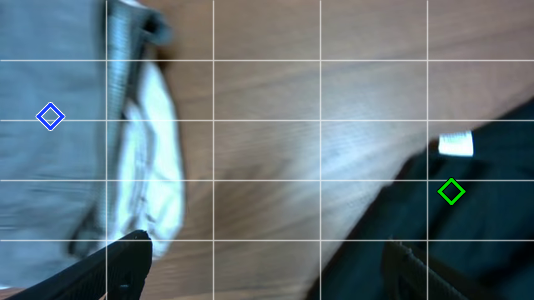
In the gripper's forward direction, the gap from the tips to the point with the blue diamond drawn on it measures 13.4 cm.
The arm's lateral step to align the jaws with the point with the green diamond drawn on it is 17.1 cm to the right.
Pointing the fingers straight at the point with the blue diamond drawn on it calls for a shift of 17.4 cm to the left and 0.2 cm up.
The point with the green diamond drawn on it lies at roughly 25.0 cm from the camera.
